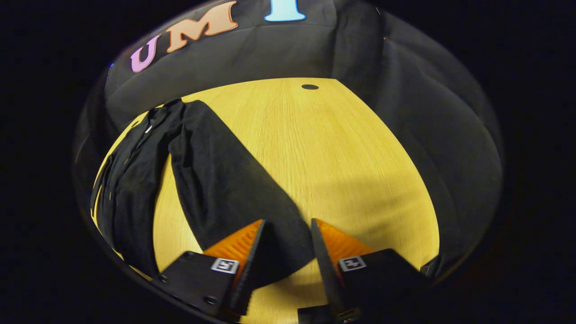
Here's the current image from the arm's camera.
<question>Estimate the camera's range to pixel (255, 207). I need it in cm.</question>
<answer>It's about 16.7 cm away.</answer>
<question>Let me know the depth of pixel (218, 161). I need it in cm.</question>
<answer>That's 20.7 cm.</answer>
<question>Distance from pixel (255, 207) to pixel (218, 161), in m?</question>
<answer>It's about 0.101 m.</answer>
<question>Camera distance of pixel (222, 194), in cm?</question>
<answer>Pixel (222, 194) sits about 17.7 cm away.</answer>
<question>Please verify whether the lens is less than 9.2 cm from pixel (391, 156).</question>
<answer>no</answer>
